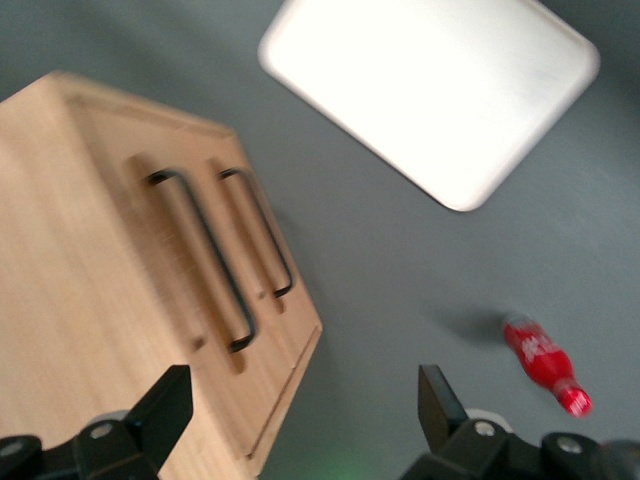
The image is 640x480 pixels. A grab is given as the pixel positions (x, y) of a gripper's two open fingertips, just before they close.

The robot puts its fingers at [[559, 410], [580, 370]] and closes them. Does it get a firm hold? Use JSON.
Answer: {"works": true}

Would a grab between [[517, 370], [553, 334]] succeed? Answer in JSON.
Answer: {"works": false, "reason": "misses"}

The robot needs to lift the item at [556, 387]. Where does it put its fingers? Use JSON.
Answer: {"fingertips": [[543, 402], [582, 370]]}

